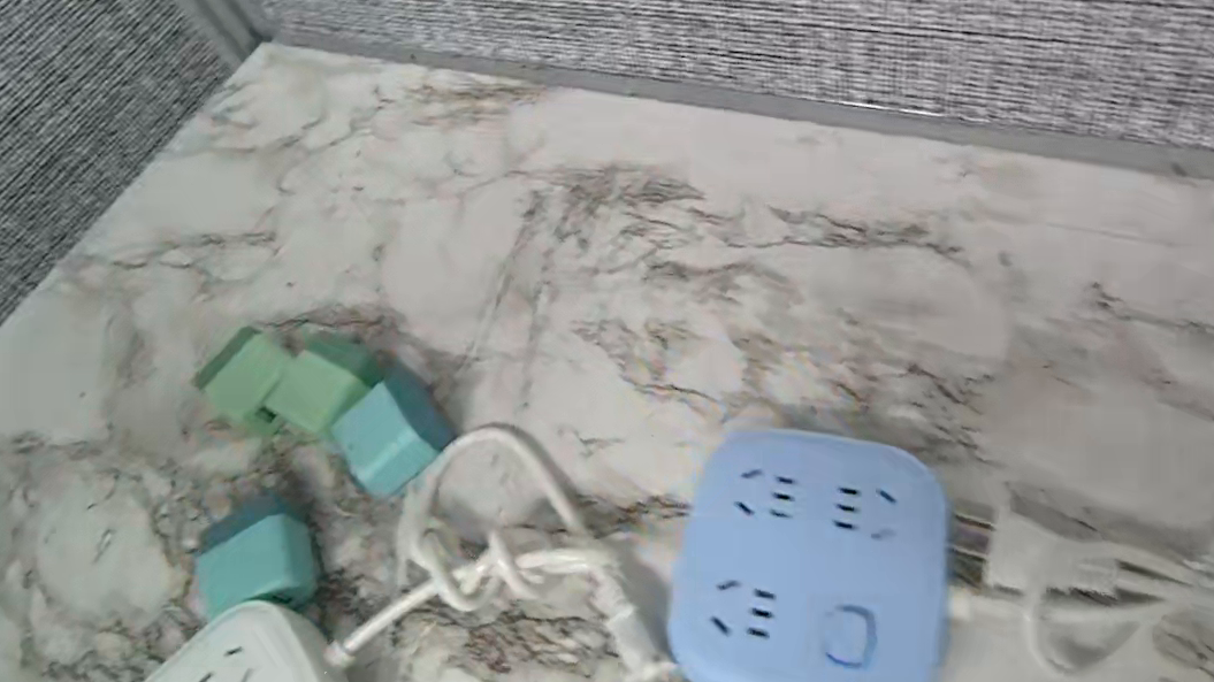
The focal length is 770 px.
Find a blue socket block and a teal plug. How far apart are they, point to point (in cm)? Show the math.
Blue socket block: at (814, 544), depth ≈ 29.2 cm
Teal plug: at (391, 434), depth ≈ 36.9 cm
Gap in the image plane ≈ 19.3 cm
Depth gap = 36.9 − 29.2 = 7.7 cm
Total distance = √(gap in the image plane² + depth gap²) = √(19.3² + 7.7²) = 20.8 cm
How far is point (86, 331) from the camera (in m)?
0.504
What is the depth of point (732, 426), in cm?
36.4
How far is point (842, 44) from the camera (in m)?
0.419
